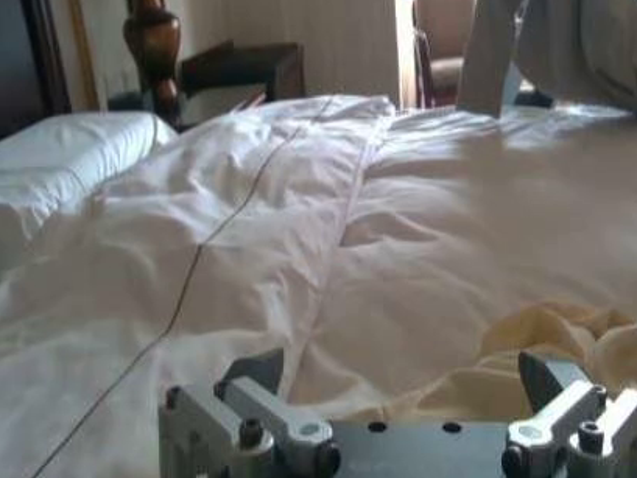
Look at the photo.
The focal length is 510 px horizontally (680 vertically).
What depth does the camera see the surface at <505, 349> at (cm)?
Looks like 54.0 cm.
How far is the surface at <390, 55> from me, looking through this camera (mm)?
Roughly 3242 mm.
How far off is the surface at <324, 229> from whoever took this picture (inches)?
Estimated at 33.0 in.
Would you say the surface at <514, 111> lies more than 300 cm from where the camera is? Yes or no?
No
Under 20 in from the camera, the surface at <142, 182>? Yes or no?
No
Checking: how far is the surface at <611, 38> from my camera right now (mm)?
Approximately 1138 mm.
